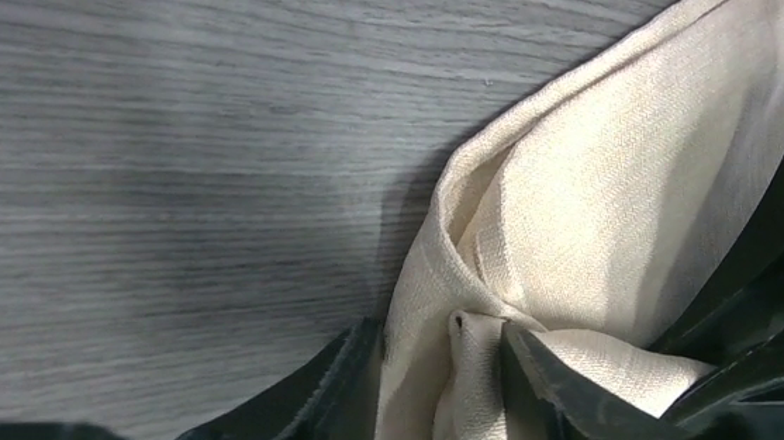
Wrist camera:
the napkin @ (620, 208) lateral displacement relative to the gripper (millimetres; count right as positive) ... 61
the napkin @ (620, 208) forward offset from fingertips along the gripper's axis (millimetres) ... 53
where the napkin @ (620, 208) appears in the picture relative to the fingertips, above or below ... above
